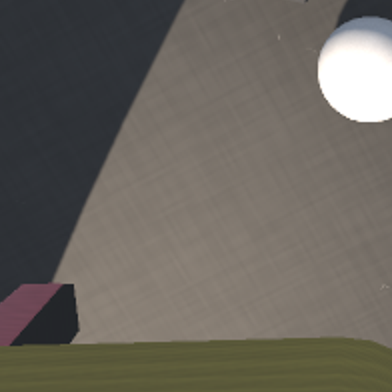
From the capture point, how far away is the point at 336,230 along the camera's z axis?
396 millimetres

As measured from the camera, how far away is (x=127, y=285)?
0.43 meters

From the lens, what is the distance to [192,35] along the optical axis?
1.237ft

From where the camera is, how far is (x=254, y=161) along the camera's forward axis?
0.39m

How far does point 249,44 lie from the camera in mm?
373

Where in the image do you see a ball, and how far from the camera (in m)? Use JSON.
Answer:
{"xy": [370, 69], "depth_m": 0.314}
